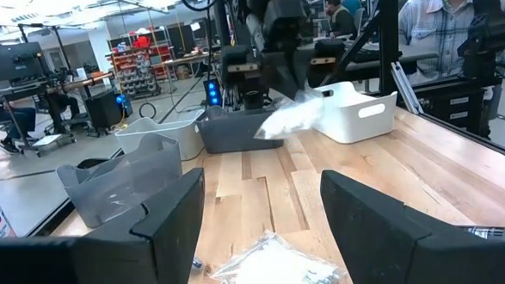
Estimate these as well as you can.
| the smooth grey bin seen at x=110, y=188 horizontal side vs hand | left |
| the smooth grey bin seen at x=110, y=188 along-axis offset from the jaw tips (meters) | 0.254 |
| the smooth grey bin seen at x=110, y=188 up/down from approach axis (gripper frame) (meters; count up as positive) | -0.159 |
